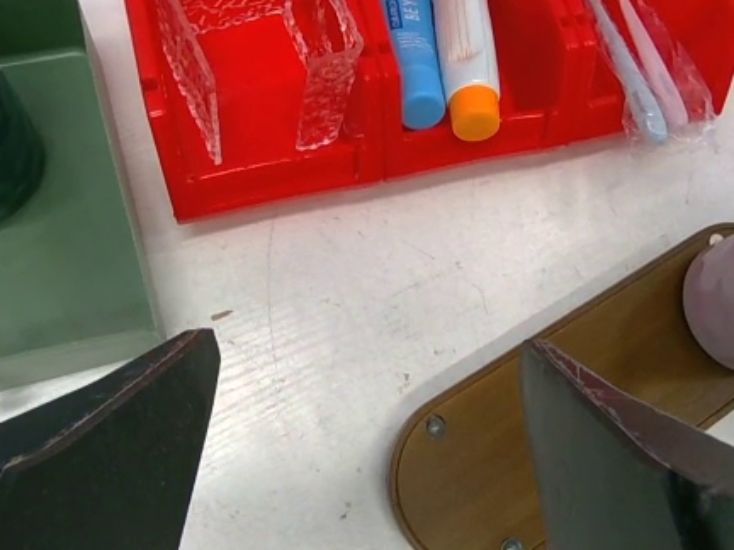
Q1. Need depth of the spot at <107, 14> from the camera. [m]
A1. 0.420 meters.

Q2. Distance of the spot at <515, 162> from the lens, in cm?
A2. 44.0 centimeters.

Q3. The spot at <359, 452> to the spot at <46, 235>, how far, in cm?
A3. 21.4 centimeters.

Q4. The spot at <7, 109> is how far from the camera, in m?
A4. 0.327 meters.

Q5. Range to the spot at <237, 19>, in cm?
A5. 42.4 centimeters.

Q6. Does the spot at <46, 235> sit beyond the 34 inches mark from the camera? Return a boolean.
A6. False

